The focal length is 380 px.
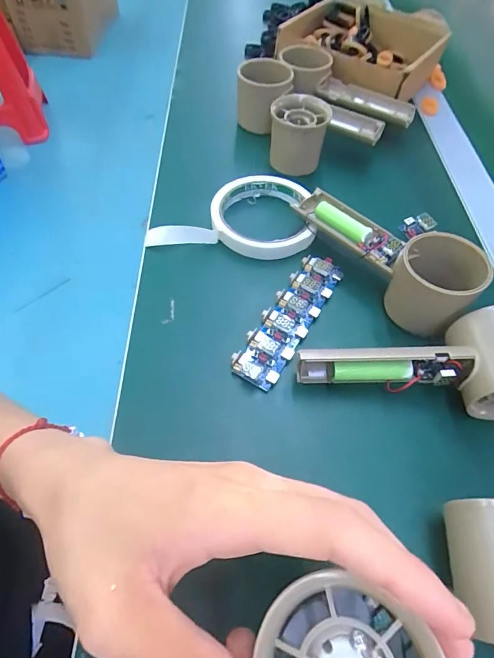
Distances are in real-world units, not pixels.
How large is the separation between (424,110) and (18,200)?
1326mm

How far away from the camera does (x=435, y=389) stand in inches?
10.09

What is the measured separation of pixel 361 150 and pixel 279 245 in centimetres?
17.6

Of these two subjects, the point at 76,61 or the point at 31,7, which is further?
the point at 76,61

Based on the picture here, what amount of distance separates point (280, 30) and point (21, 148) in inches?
49.35

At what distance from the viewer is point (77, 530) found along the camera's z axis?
0.14 m

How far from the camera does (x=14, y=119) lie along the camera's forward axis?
4.211ft

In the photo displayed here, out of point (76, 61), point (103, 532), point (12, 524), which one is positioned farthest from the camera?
point (76, 61)

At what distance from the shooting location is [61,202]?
1361mm

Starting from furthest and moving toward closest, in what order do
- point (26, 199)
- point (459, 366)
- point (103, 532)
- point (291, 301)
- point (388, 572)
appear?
point (26, 199) > point (291, 301) > point (459, 366) > point (103, 532) > point (388, 572)

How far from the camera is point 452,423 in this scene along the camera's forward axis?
0.26 m

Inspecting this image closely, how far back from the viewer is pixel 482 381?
226 millimetres

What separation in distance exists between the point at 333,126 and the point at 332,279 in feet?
0.57

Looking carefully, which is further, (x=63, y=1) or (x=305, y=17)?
(x=63, y=1)

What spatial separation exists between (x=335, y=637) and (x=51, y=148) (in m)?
1.64

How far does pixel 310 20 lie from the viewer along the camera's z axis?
18.23 inches

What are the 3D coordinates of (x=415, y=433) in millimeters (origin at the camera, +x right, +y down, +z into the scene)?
(121, 75, 275)

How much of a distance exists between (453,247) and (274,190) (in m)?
0.17

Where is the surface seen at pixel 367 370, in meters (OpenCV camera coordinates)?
(0.077, 0.027, 0.245)

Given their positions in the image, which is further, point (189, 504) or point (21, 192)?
point (21, 192)

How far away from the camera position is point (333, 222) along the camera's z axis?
30.9cm

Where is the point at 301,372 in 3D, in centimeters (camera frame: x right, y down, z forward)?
(3.7, 3.0, 26.0)

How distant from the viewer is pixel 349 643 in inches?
4.97
